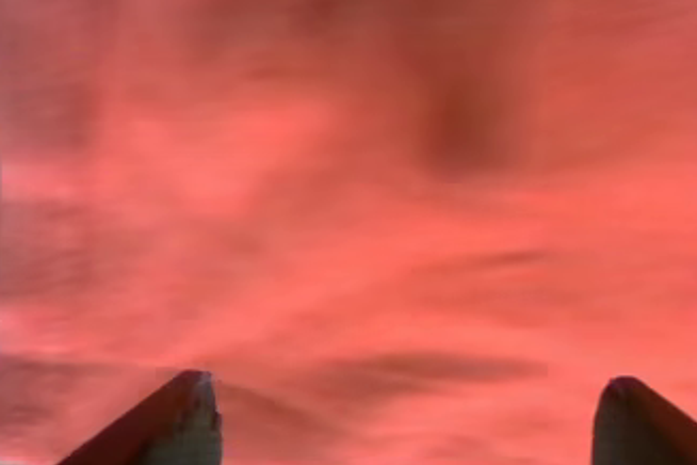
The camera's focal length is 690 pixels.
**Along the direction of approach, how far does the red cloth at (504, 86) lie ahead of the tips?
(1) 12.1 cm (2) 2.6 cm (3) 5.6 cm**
3

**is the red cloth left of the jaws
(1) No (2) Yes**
1

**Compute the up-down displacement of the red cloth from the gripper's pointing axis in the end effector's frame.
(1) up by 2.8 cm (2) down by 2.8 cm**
1

